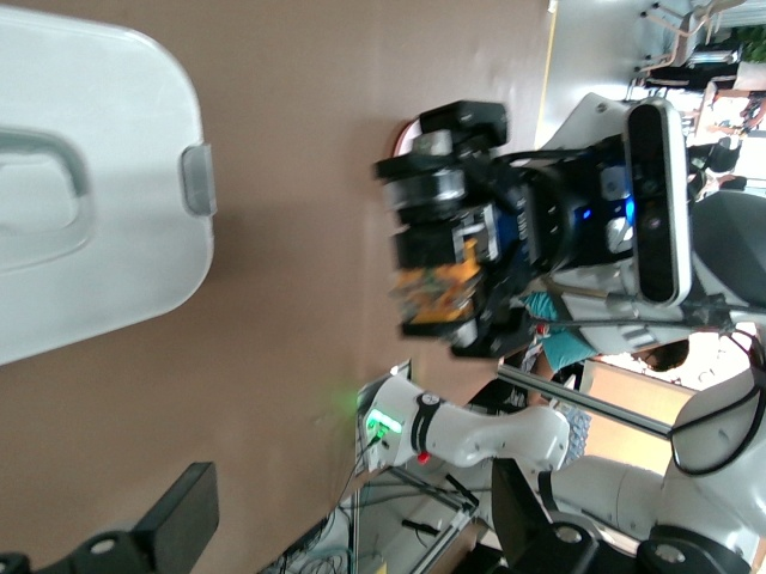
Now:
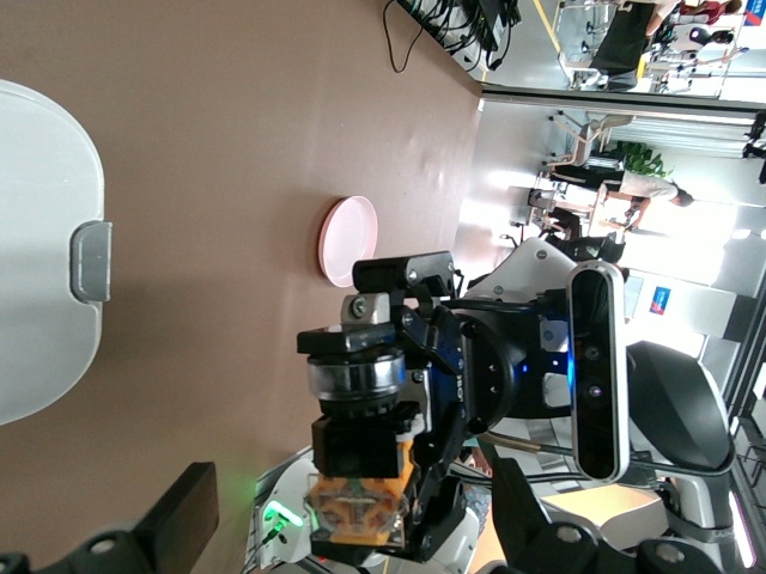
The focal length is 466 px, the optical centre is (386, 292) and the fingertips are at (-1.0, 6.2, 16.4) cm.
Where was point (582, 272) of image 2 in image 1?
[636, 108]
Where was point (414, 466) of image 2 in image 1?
[478, 271]
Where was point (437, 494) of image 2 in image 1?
[506, 320]
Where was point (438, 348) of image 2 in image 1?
[496, 184]
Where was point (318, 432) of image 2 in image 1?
[400, 237]
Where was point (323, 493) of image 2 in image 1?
[406, 285]
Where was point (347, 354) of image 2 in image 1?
[414, 170]
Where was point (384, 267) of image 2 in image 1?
[444, 112]
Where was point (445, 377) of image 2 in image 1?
[507, 217]
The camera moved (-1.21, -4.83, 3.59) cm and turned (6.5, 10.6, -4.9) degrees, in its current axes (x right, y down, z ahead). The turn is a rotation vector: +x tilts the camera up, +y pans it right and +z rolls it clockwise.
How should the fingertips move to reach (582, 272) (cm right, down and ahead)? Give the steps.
In image 1: (636, 108)
Lens distortion: small
With the camera's turn undone = (636, 108) rotated by (-6.5, -10.6, 4.9) degrees = (539, 194)
Disparity in y = 194 − 272 = -78 px
Pixels from centre = 194 − 292 = -98 px
Depth = (focal length × move down − pixels from centre × move ahead) ÷ disparity = (466 × (-4.83) − (-98) × 3.59) ÷ (-78) = (-2250.78 − (-351.82)) ÷ (-78) = -1898.96 ÷ (-78) = 24.3 cm
Right of the camera = (x − centre x) × depth ÷ focal length = (582 − 386) × 24.3 ÷ 466 = 10.2 cm
Down from the camera = (y − centre y) × depth ÷ focal length = (272 − 292) × 24.3 ÷ 466 = -1.0 cm
Offset = (right, down, depth) − fingertips = (10.2, -1.0, 24.3) − (-1.0, 6.2, 16.4) = (11.2, -7.2, 7.9) cm
Is that point where the fingertips would close? no
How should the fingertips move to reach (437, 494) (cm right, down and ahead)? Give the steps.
In image 1: (506, 320)
Lens distortion: small
With the camera's turn undone = (506, 320) rotated by (-6.5, -10.6, 4.9) degrees = (413, 379)
Disparity in y = 379 − 494 = -115 px
Pixels from centre = 379 − 292 = 87 px
Depth = (focal length × move down − pixels from centre × move ahead) ÷ disparity = (466 × (-4.83) − 87 × 3.59) ÷ (-115) = (-2250.78 − 312.33) ÷ (-115) = -2563.11 ÷ (-115) = 22.3 cm
Right of the camera = (x − centre x) × depth ÷ focal length = (437 − 386) × 22.3 ÷ 466 = 2.4 cm
Down from the camera = (y − centre y) × depth ÷ focal length = (494 − 292) × 22.3 ÷ 466 = 9.7 cm
Offset = (right, down, depth) − fingertips = (2.4, 9.7, 22.3) − (-1.0, 6.2, 16.4) = (3.4, 3.5, 5.9) cm
Is that point where the fingertips would close? no
